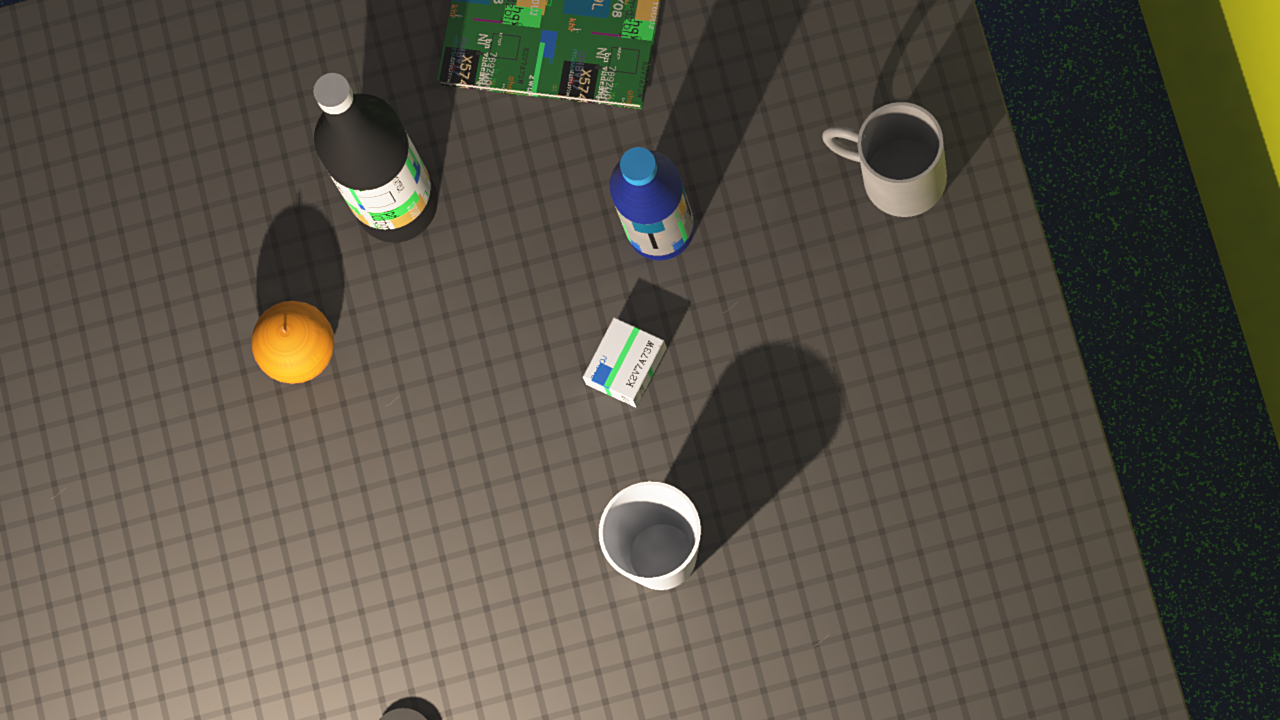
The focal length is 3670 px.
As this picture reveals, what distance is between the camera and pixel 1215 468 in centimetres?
386.2

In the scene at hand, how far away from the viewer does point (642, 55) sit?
3.310 metres

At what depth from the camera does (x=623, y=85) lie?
330.5 cm

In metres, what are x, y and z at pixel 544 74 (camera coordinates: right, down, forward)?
(-0.086, -0.258, 3.316)

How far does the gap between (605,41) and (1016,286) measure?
17.17 inches

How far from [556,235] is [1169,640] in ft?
3.008

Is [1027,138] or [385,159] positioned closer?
[385,159]

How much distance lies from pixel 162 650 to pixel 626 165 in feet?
1.962

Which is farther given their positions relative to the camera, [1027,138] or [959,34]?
[1027,138]

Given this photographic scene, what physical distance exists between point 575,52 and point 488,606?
0.513 metres

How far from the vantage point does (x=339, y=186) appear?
10.417 ft

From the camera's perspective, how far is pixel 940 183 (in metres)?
3.221

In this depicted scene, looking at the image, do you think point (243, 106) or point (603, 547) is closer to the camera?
point (603, 547)

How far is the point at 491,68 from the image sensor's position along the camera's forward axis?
10.904 feet

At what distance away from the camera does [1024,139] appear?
398.3 cm

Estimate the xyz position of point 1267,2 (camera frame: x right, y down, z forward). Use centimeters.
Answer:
(53.2, -30.3, 310.8)

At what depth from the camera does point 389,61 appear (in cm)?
334.8
